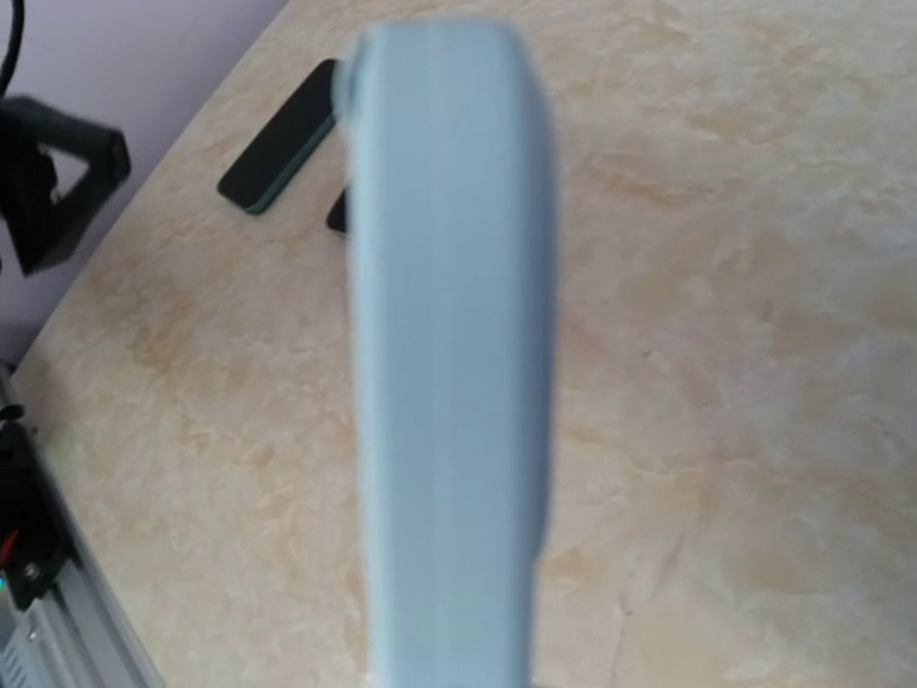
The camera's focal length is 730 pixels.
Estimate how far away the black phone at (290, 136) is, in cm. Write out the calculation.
Actual span ≈ 12.0 cm
Edge pixels: (235, 204), (331, 86)
Span in pixels = √((331 − 235)² + (204 − 86)²) = 152 px
Depth = focal length × actual span / span in pixels = 730 × 12.0 / 152 = 57.6 cm
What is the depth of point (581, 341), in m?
0.345
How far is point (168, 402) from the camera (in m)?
0.499
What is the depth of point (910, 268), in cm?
27.5
